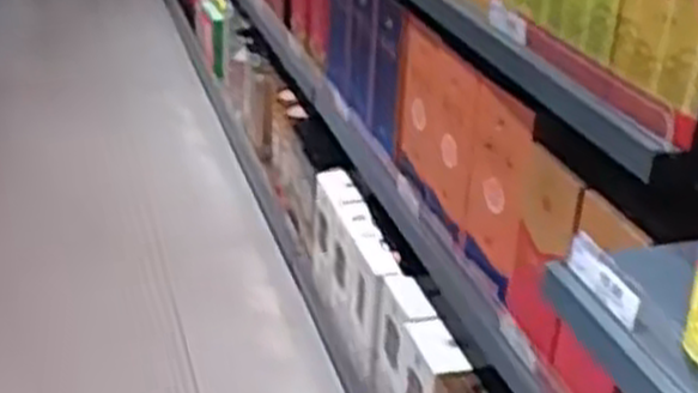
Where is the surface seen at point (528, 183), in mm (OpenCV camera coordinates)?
(218, -16, 1200)

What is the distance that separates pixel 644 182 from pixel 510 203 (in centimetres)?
32.2

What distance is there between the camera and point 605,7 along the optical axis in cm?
97.0

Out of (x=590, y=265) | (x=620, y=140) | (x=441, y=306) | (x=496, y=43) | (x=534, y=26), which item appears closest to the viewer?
(x=590, y=265)

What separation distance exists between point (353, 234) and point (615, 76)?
888mm

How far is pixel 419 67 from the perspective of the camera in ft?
4.795

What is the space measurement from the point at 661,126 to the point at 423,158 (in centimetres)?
55.8

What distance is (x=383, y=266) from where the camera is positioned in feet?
5.606

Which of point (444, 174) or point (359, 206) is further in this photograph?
point (359, 206)

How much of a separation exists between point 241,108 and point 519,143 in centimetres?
147.3

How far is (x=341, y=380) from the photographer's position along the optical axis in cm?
191.0

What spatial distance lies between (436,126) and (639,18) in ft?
1.715

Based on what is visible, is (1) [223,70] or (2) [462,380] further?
(1) [223,70]

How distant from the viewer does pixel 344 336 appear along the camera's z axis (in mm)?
1842

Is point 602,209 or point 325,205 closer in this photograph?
point 602,209

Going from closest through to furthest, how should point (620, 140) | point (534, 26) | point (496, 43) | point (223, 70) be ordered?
point (620, 140) < point (534, 26) < point (496, 43) < point (223, 70)

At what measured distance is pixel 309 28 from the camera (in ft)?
6.616

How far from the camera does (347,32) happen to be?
1.771m

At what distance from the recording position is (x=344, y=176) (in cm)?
187.6

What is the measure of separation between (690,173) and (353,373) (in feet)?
3.506

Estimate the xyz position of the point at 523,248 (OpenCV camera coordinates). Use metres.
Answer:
(0.221, 0.066, 1.246)

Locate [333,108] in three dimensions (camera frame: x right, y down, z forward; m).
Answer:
(-0.030, -0.168, 1.836)

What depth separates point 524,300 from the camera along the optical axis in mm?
1240
